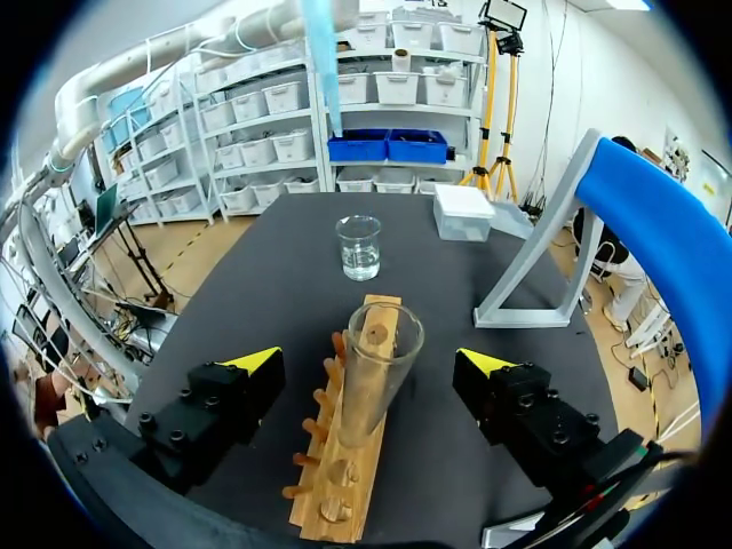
point x=469, y=196 z-depth	0.5 meters.
point x=510, y=126 distance to camera	1.3 meters.
direct distance point x=426, y=355–point x=267, y=85	2.5 meters.
point x=267, y=85 distance to camera	1.6 meters.
real distance point x=198, y=97 to point x=423, y=145	2.0 meters.
